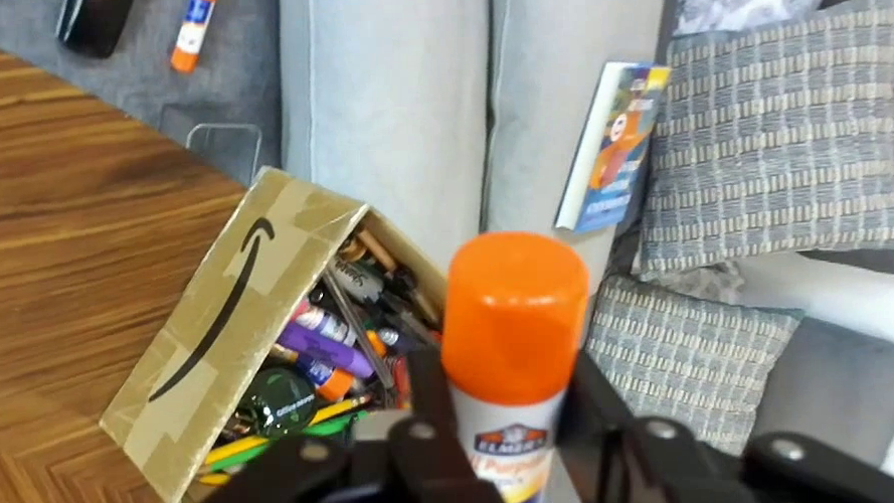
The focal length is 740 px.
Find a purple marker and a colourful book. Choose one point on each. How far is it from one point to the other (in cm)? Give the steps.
Purple marker: at (322, 347), depth ≈ 47.5 cm
Colourful book: at (614, 148), depth ≈ 119.8 cm
Gap in the image plane ≈ 52.7 cm
Depth gap = 119.8 − 47.5 = 72.3 cm
Distance = √(gap in the image plane² + depth gap²) = √(52.7² + 72.3²) = 89.5 cm
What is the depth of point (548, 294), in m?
0.14
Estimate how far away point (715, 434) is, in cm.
188.4
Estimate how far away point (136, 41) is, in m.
0.91
